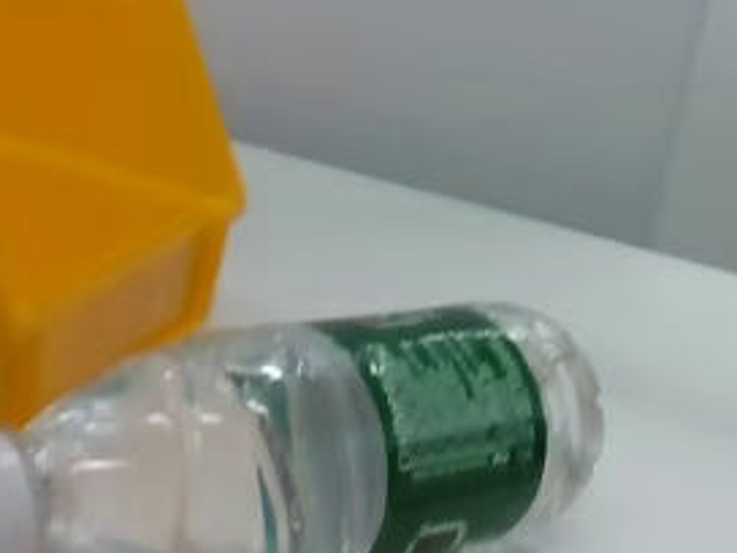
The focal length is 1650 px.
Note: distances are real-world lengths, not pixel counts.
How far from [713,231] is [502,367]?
2.556m

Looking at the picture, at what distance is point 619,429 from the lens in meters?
0.534

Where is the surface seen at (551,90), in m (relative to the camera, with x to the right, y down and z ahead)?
(0.096, -0.097, 0.855)

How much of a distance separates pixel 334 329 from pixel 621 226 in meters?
0.507

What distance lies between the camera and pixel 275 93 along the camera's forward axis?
2.845 feet

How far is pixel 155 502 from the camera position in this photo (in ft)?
1.125

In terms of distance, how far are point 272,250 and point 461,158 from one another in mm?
246

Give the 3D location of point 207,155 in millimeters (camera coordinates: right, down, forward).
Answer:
(-46, -34, 467)

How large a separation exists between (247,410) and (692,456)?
0.214 m

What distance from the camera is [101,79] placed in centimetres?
46.9

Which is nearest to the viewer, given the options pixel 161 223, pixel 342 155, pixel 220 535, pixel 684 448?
pixel 220 535

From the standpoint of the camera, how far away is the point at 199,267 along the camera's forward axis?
461mm

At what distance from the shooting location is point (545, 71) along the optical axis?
852 millimetres

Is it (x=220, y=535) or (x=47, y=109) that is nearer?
(x=220, y=535)

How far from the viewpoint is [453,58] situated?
0.854 meters

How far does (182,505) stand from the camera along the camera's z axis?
34.6cm

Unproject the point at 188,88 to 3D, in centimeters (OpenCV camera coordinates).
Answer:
(-5.1, -5.3, 46.4)

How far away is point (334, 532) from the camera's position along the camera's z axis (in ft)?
1.194

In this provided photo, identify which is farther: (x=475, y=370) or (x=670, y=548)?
(x=670, y=548)

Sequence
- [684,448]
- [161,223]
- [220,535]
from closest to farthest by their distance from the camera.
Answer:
[220,535] → [161,223] → [684,448]

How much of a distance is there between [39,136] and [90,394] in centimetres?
14.4

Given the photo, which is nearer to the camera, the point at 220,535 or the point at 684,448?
the point at 220,535

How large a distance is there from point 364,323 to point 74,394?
0.073 meters
